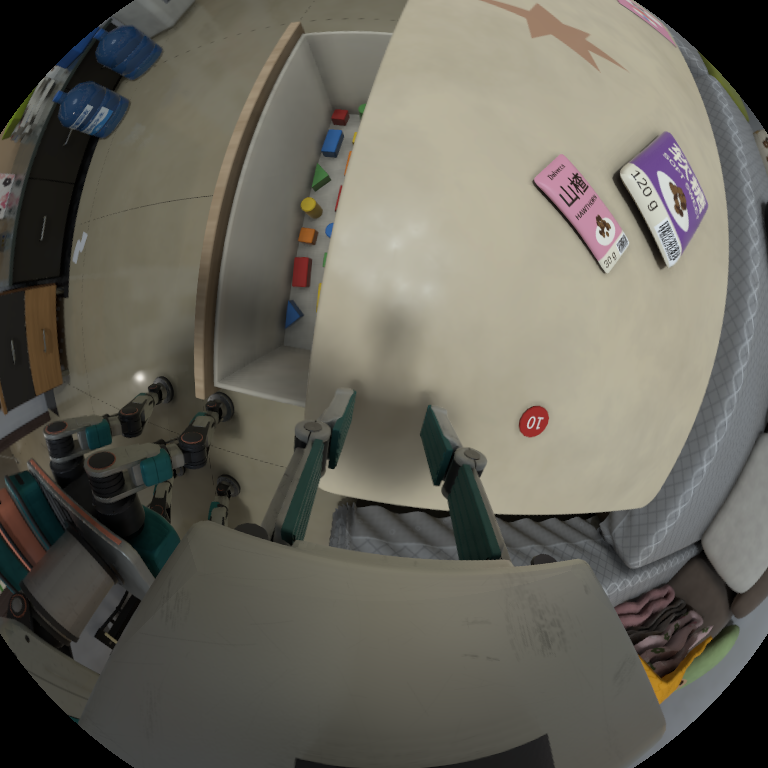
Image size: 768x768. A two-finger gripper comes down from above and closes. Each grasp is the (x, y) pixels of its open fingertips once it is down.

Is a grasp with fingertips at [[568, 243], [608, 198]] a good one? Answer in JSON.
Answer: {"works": true}

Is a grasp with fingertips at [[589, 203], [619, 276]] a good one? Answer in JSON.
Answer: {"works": false, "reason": "finger_hits_object"}

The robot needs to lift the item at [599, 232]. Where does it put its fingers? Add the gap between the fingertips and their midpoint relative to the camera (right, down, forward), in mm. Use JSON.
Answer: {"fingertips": [[567, 234], [601, 193]], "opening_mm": 78, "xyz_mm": [197, -167, 181]}

